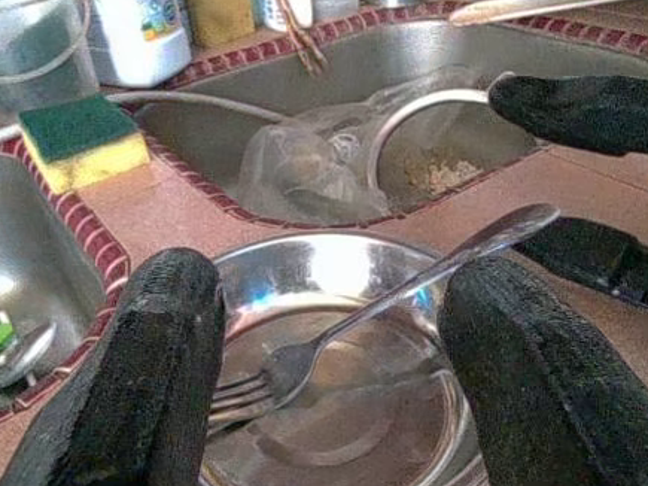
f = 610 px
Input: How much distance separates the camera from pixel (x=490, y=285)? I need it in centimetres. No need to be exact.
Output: Roughly 9 centimetres
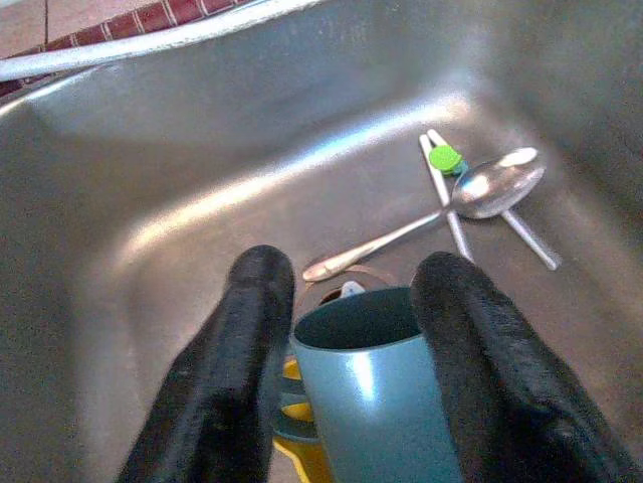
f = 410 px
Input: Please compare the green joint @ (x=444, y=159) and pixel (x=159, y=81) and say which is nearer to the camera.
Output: Pixel (x=159, y=81)
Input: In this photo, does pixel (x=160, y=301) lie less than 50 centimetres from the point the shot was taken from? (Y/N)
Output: Y
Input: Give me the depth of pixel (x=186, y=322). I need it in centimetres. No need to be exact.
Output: Roughly 30 centimetres
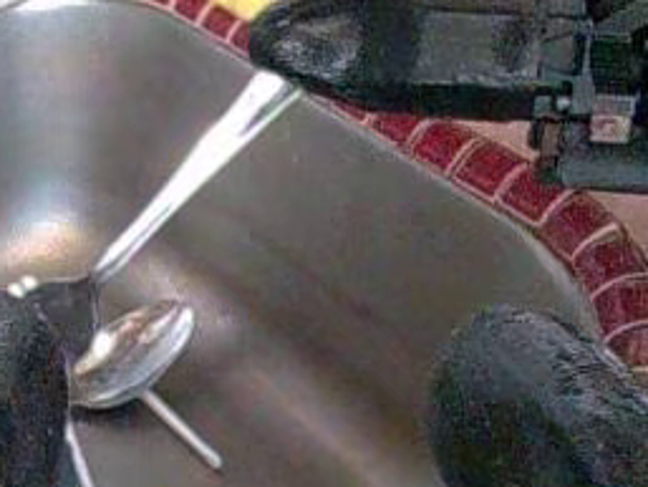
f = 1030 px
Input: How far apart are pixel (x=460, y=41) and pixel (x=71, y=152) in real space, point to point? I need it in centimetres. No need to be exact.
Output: Roughly 28 centimetres
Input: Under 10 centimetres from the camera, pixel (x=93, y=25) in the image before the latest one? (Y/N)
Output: N
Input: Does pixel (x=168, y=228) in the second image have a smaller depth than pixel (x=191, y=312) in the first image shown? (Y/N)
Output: N
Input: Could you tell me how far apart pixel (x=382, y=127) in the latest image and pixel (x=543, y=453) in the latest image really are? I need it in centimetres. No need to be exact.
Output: Roughly 28 centimetres
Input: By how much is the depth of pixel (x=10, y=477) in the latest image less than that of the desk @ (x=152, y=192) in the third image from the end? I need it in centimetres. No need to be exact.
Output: 29 centimetres
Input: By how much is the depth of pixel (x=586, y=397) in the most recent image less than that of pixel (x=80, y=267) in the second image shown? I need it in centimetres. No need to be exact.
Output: 18 centimetres
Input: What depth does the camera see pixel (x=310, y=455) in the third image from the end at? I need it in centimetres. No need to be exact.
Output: Roughly 21 centimetres
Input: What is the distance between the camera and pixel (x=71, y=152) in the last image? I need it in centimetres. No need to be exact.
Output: Roughly 47 centimetres
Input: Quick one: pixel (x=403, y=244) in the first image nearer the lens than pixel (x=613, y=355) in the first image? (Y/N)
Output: N
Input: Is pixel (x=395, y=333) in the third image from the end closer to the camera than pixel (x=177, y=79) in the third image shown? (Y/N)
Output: Y
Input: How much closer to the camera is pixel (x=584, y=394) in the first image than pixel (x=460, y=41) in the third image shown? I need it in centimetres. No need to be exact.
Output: 16 centimetres
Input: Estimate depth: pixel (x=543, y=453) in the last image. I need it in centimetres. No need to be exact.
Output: Roughly 8 centimetres
